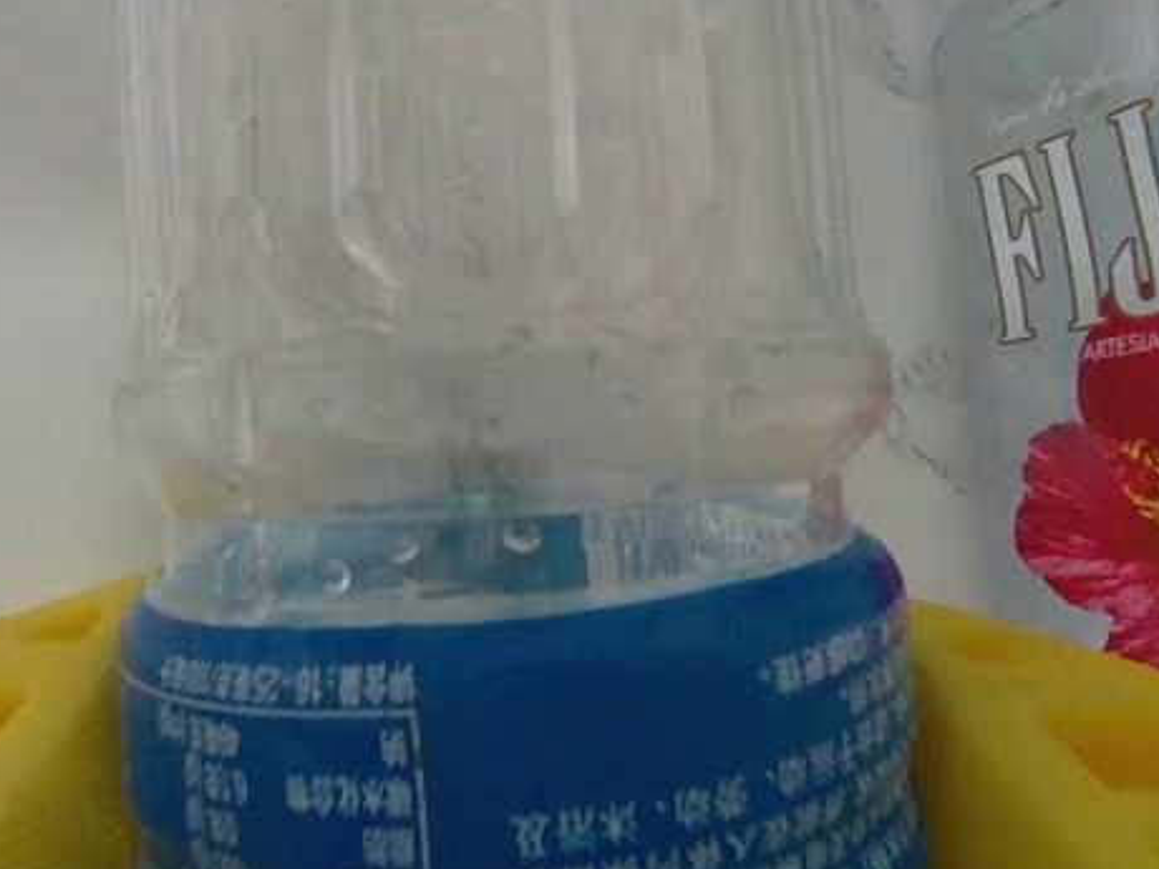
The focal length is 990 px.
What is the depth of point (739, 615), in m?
0.063
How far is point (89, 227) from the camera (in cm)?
10.6
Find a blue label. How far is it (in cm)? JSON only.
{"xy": [679, 766], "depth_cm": 5.8}
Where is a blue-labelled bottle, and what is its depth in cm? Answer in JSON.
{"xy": [515, 641], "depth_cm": 5.9}
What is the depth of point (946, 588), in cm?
13.6
